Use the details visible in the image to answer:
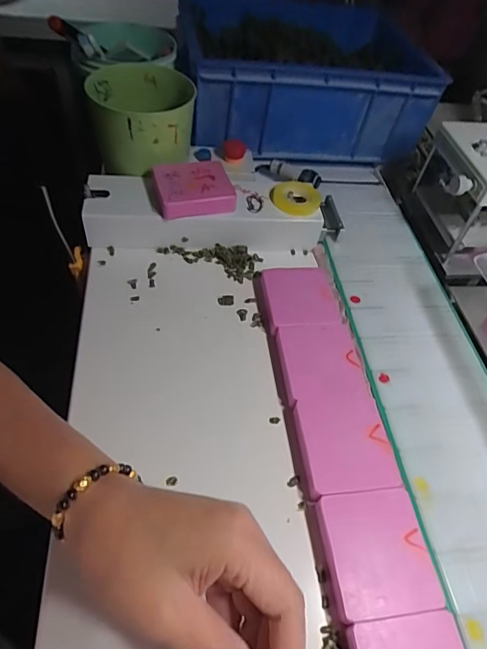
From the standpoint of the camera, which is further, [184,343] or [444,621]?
[184,343]

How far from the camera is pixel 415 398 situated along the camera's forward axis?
39.7 centimetres

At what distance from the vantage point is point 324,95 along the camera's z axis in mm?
571

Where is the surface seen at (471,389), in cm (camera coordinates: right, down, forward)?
(21.1, 6.1, 41.1)

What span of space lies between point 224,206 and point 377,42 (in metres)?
0.521

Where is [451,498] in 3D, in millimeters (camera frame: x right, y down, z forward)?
(161, 135, 343)

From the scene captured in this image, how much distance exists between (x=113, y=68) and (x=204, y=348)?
13.35 inches

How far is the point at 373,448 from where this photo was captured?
348 mm

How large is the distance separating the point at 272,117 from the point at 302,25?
0.206 meters

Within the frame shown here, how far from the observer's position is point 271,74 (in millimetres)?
524

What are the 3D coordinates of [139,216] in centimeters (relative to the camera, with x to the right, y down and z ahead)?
(-10.8, -11.2, 45.7)

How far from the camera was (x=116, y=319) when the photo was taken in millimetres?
437

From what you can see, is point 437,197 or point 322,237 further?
point 437,197

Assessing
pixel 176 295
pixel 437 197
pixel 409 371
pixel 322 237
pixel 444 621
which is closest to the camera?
pixel 444 621

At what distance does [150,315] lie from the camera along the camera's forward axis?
43.7 cm

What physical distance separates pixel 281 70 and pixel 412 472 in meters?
0.457

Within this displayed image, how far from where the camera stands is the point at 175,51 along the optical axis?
538mm

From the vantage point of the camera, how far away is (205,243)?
1.602ft

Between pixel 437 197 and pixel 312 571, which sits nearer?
pixel 312 571

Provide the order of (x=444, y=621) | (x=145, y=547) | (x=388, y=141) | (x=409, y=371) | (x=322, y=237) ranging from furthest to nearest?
1. (x=388, y=141)
2. (x=322, y=237)
3. (x=409, y=371)
4. (x=444, y=621)
5. (x=145, y=547)

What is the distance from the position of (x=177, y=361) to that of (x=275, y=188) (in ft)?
0.760

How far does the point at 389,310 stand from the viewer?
1.504ft

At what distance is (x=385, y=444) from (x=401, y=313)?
157mm
